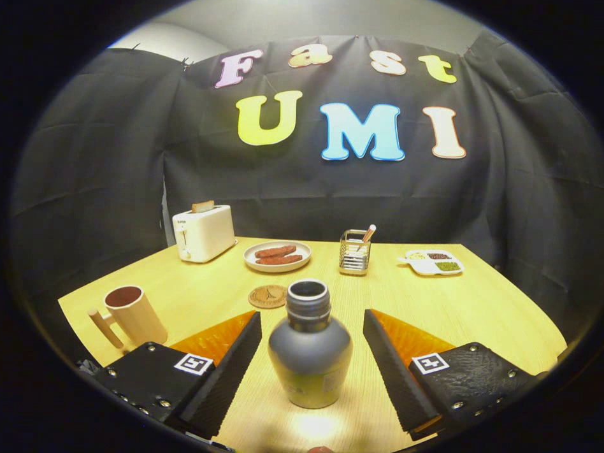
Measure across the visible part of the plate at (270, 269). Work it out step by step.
Actual span ≈ 19.6 cm
Opposite edges: (243, 256), (310, 256)
Span in the image = 310 - 243 = 67 px
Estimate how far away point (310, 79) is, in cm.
68.4
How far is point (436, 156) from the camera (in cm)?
66.1
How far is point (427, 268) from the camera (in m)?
0.454
